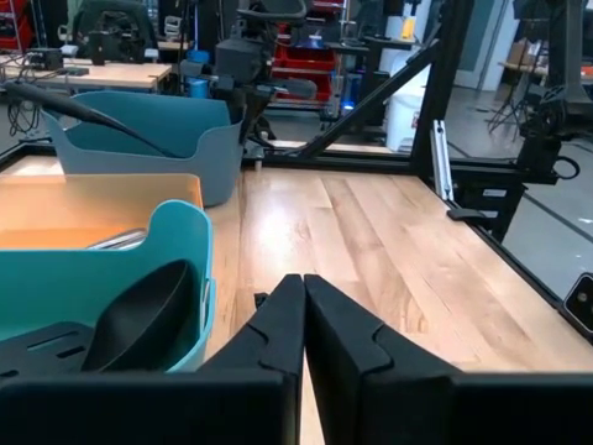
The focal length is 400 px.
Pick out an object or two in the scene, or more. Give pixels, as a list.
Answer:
- black utensil handle [79,110]

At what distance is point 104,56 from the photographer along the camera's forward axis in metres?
2.41

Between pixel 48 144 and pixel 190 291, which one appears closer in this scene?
pixel 190 291

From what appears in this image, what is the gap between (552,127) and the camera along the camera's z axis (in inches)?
30.48

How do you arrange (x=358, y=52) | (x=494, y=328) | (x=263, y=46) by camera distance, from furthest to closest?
1. (x=358, y=52)
2. (x=263, y=46)
3. (x=494, y=328)

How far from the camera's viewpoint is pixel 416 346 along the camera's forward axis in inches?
2.64

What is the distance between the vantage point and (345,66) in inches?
151.65

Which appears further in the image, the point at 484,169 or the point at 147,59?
the point at 147,59

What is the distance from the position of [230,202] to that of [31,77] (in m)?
1.86

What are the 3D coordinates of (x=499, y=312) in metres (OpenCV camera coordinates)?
(0.211, 0.094, 0.430)

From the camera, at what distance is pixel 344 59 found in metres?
3.83

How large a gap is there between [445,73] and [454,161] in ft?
0.59

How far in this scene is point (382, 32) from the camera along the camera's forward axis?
12.205 ft

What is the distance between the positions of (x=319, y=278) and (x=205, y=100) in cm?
51.8

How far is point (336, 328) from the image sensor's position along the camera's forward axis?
0.07 meters

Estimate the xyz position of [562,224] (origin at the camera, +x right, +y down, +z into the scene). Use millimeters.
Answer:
(1883, 14, 2959)

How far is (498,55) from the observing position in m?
5.24

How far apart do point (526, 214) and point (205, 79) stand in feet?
10.22
